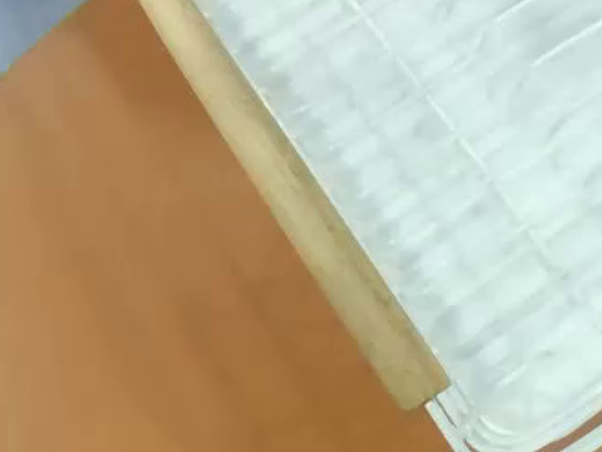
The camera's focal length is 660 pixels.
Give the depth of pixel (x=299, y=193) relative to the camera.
Close to 17.1 cm.
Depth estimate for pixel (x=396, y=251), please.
I'd say 30.0 cm.
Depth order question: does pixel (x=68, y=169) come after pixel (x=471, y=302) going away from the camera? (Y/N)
Y.
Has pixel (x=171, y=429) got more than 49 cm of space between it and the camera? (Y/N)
N.
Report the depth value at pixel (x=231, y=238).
I'd say 32.2 cm.
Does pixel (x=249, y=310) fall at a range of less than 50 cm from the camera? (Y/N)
Y.
